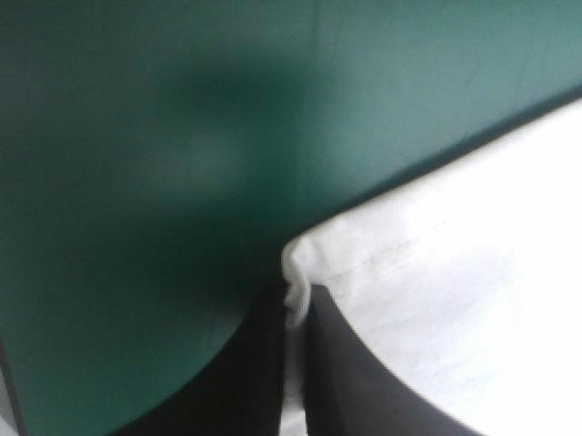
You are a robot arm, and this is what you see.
Operator: Estimate how far from the lens the point at x=407, y=391 is. Answer in centimeters. Roughly is fine. Number only.
Robot: 7
Operator: Tell me the distance from the viewpoint to the T-shirt at x=455, y=272. Answer in centimeters. Roughly is fine. Number only.
Robot: 13
Operator: distance from camera to the point at x=25, y=212? Answer in centimeters. Roughly is fine. Number only.
Robot: 10
Operator: Of the point at x=420, y=303 and the point at x=294, y=96, which is a longer way from the camera?
Robot: point at x=420, y=303
Operator: Please determine how far apart the T-shirt at x=455, y=272 and the point at x=294, y=96 are. Answer in centimeters. Roughly is fine. Number only.
Robot: 7
Operator: Looking at this photo, what's the depth of the point at x=292, y=345? Answer in centimeters. Roughly is fine. Number only.
Robot: 11
